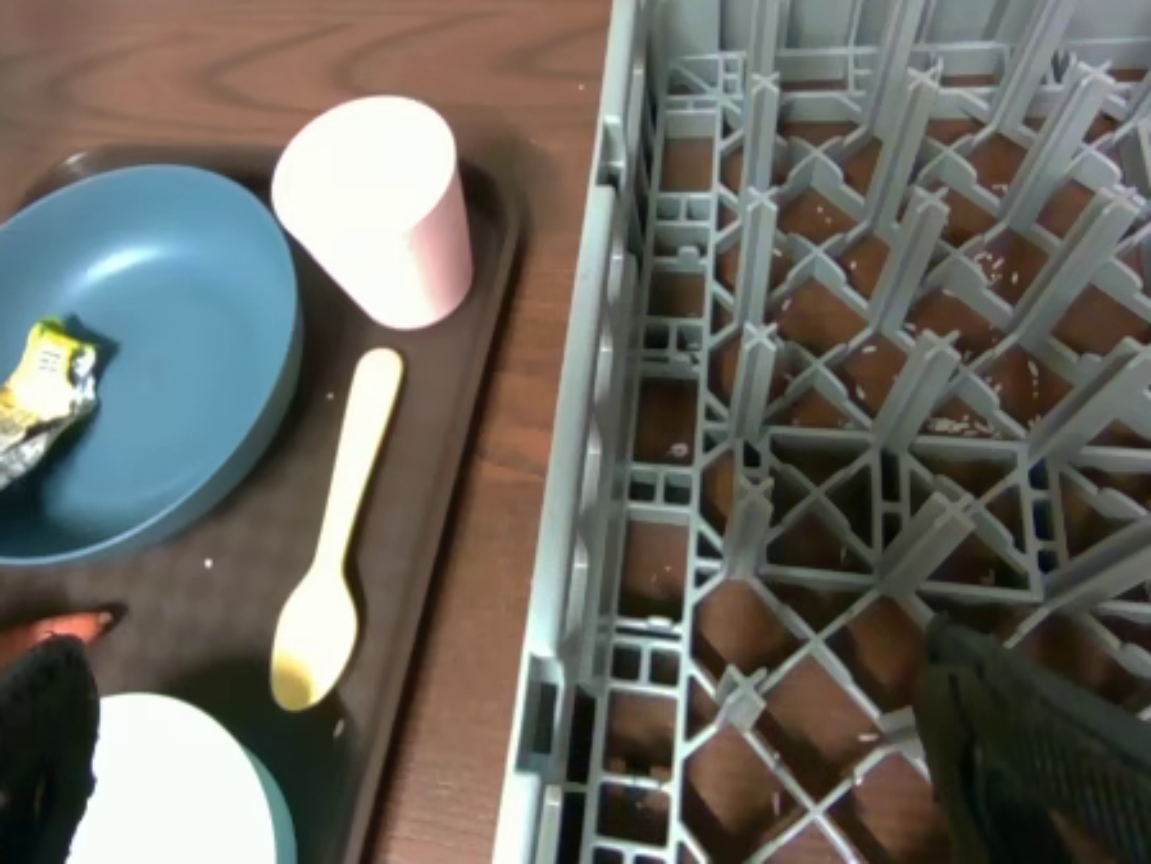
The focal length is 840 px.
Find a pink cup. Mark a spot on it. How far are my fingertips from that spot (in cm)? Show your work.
Where the fingertips would meet: at (487, 704), depth ≈ 9.5 cm
Pink cup: at (370, 188), depth ≈ 34.6 cm
Ahead = object depth − fingertip depth = 34.6 − 9.5 = 25.1 cm
Right of the fingertips ≈ -4.9 cm
Down from the fingertips ≈ -12.2 cm
Distance = √(ahead² + right² + down²) = √(25.1² + (-4.9)² + (-12.2)²) = 28.3 cm
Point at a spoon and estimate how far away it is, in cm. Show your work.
Position in the image: (319, 611)
Edge pixels: (301, 708), (373, 348)
Apparent span = √((373 − 301)² + (708 − 348)²) = 367 px
True span ≈ 15.8 cm
Depth = focal length × true span / apparent span = 840 × 15.8 / 367 = 36.2 cm
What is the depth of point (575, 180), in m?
0.418
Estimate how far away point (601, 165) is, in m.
0.294
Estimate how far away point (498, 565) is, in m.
0.338
